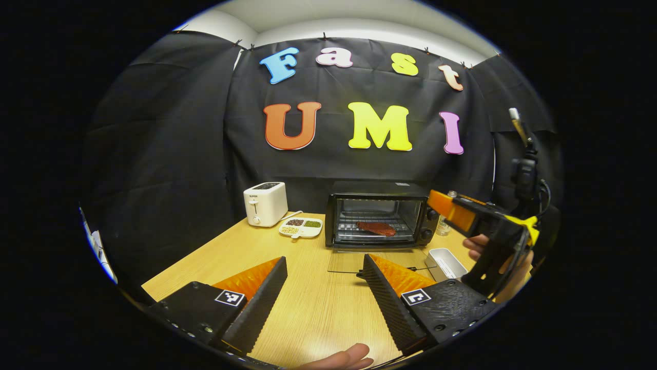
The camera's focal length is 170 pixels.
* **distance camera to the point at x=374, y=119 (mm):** 743
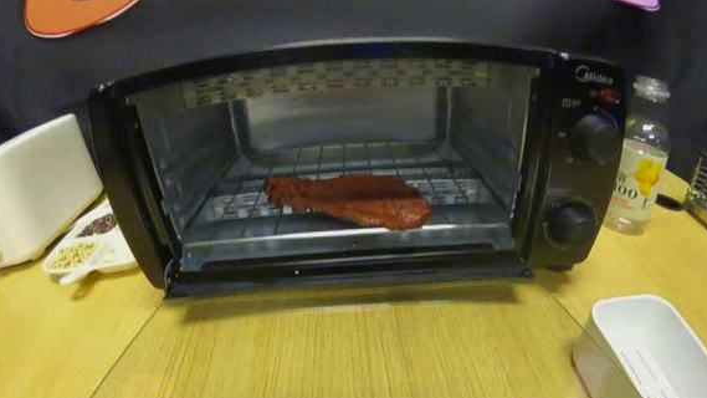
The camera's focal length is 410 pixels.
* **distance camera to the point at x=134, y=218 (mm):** 239
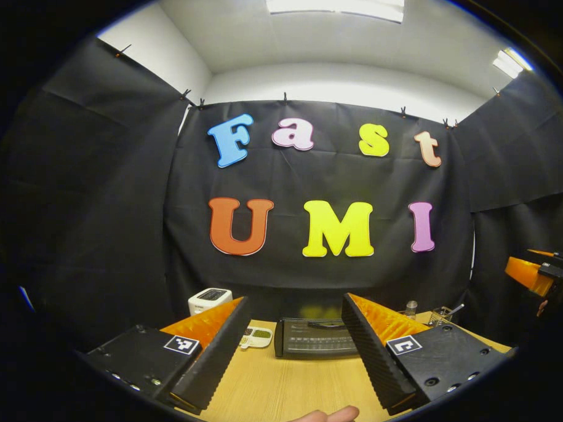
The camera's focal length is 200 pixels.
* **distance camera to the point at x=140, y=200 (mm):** 697
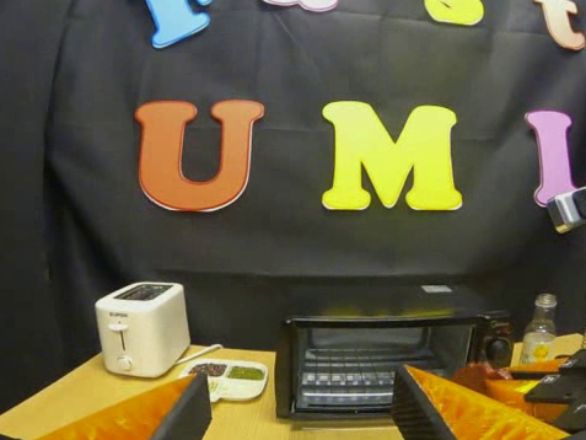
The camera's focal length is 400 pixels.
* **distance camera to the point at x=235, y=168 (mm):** 877
